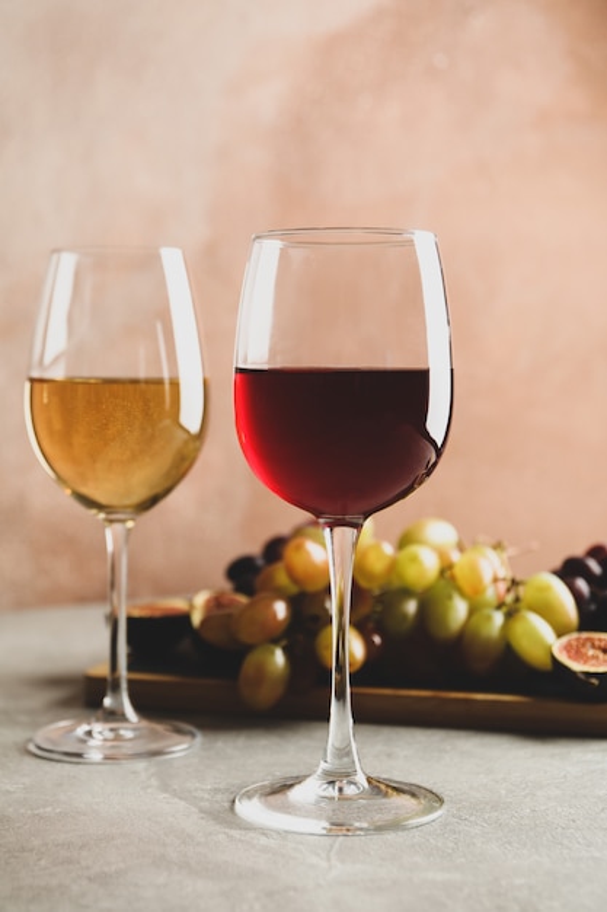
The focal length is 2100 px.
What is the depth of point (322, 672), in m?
0.905
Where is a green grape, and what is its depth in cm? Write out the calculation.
Location: (264, 676)
Edges: (254, 708), (272, 643)
Span in pixels = sqrt((272 - 254)**2 + (708 - 643)**2) = 67 px
Actual span ~ 2.8 cm
Depth = focal length * actual span / span in pixels = 2100 * 2.8 / 67 = 87.8 cm
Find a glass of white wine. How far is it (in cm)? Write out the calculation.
Location: (117, 440)
Edges: (112, 759), (117, 248)
Span in pixels = sqrt((117 - 112)**2 + (759 - 248)**2) = 511 px
Actual span ~ 20.5 cm
Depth = focal length * actual span / span in pixels = 2100 * 20.5 / 511 = 84.2 cm
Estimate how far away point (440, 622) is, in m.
0.908
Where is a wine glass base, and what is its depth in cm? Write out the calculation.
Location: (336, 806)
Edges: (235, 806), (441, 807)
Span in pixels = sqrt((441 - 235)**2 + (807 - 806)**2) = 206 px
Actual span ~ 7.3 cm
Depth = focal length * actual span / span in pixels = 2100 * 7.3 / 206 = 74.4 cm
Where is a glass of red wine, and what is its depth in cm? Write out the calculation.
Location: (344, 450)
Edges: (335, 831), (348, 228)
Span in pixels = sqrt((348 - 335)**2 + (831 - 228)**2) = 603 px
Actual span ~ 21.0 cm
Depth = focal length * actual span / span in pixels = 2100 * 21.0 / 603 = 73.1 cm
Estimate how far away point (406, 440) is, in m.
0.738
